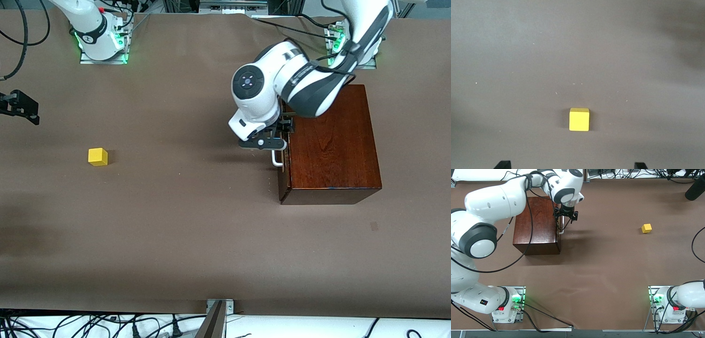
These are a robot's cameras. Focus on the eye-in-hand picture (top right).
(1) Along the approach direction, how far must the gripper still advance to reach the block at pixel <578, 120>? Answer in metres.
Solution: About 0.362 m
